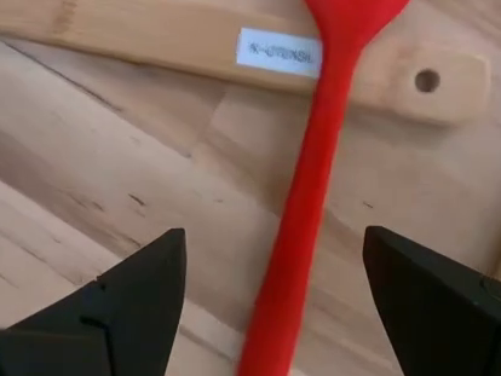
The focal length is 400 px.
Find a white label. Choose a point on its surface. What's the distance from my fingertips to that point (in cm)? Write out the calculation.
Where the fingertips would meet: at (281, 243), depth ≈ 10.9 cm
White label: at (270, 51), depth ≈ 13.5 cm
Ahead = object depth - fingertip depth = 13.5 - 10.9 = 2.6 cm
Right of the fingertips ≈ -0.1 cm
Down from the fingertips ≈ -6.1 cm
Total distance = √(ahead² + right² + down²) = √(2.6² + (-0.1)² + (-6.1)²) = 6.6 cm
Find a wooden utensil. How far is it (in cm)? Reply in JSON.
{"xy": [142, 28], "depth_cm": 13.9}
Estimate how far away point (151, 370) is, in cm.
7.8
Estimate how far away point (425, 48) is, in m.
0.129
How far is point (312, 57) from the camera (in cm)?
13.3
